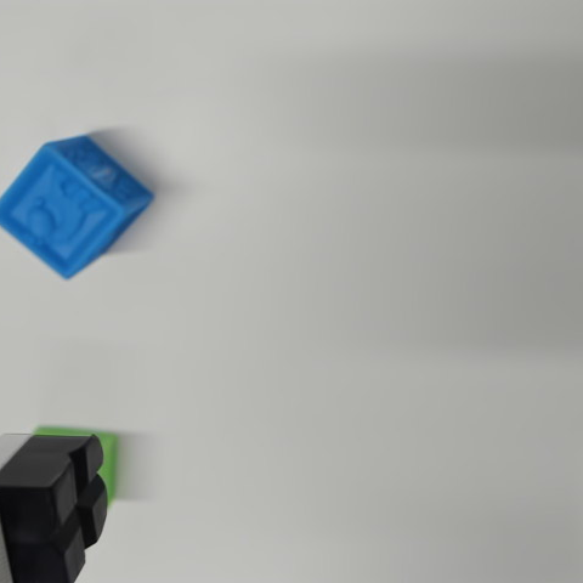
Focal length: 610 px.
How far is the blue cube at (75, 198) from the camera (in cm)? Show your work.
Physical size ≈ 7.3 cm
Opposite edges: (30, 250), (112, 157)
Size in the image = √((112 - 30)² + (250 - 157)²) = 124 px
Depth = focal length · physical size / size in the image = 610 · 7.3 / 124 = 35.9 cm
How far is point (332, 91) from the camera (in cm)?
36.8
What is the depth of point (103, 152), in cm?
37.4
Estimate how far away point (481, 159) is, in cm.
38.2
